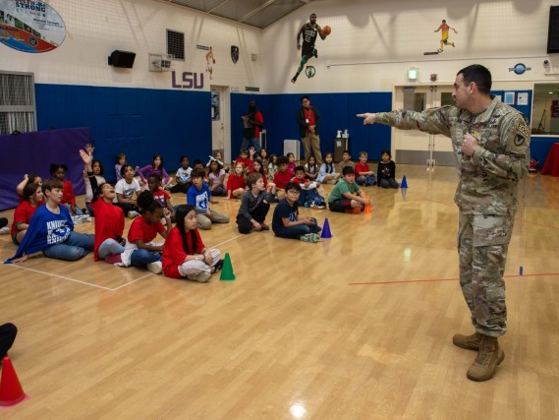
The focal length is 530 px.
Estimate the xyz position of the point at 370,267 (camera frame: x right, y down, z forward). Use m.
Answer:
(1.16, 0.72, 6.74)

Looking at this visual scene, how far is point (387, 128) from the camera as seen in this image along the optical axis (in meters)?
19.4

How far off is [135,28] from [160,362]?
12797 mm

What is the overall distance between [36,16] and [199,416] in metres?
11.5

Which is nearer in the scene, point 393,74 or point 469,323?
point 469,323

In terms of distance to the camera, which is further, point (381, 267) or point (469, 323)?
point (381, 267)

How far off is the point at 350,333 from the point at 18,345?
9.35 ft

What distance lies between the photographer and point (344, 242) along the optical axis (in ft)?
26.4

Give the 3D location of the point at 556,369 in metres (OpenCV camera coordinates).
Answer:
(2.10, 1.21, 4.04)

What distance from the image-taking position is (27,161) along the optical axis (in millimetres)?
11599

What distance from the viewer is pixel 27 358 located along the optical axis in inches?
168

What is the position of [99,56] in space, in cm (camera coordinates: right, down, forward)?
(-471, -401, 1388)

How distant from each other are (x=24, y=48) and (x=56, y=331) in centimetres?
934

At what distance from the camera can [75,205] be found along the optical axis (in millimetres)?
10193

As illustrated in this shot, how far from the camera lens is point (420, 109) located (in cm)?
1898

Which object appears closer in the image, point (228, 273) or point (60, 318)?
point (60, 318)

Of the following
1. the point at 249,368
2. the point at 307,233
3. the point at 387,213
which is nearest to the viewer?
the point at 249,368

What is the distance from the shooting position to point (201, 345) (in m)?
4.46

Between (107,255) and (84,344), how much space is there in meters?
2.64

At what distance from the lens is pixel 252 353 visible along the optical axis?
430cm

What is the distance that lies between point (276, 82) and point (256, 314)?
667 inches

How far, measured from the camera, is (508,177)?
3.68 m

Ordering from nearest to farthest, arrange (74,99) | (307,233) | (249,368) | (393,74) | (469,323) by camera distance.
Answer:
(249,368)
(469,323)
(307,233)
(74,99)
(393,74)
